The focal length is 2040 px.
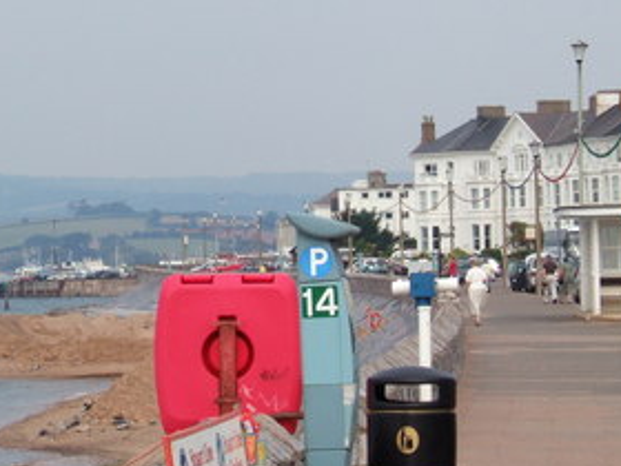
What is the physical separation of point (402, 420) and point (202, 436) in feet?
11.3

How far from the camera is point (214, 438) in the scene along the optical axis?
32.0ft

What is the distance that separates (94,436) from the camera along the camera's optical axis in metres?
46.5

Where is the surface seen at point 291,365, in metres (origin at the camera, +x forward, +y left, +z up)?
(12.04, 0.11, -0.78)

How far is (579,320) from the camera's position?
2021 inches

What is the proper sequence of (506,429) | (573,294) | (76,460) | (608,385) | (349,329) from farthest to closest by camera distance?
(573,294), (76,460), (608,385), (506,429), (349,329)

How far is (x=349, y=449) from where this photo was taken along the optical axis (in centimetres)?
1192

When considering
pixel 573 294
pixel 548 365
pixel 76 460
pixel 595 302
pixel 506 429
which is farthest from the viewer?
pixel 573 294

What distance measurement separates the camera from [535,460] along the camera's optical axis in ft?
60.9

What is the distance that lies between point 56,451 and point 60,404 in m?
15.3

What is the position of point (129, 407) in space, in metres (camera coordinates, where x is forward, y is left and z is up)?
(51.70, 4.60, -4.43)

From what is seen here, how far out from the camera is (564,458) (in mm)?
18729

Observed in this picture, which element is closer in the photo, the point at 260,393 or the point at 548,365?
the point at 260,393

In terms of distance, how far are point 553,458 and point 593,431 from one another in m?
2.67

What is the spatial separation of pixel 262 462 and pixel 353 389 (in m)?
1.60

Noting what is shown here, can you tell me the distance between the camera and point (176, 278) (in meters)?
12.0

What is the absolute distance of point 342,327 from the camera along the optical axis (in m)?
11.9

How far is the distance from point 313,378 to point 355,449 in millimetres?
4258

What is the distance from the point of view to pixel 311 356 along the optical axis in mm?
11828

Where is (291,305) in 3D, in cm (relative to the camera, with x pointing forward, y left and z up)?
(1190, 11, -42)

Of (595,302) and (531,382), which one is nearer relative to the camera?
(531,382)

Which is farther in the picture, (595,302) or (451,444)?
(595,302)

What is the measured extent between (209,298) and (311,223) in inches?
81.8
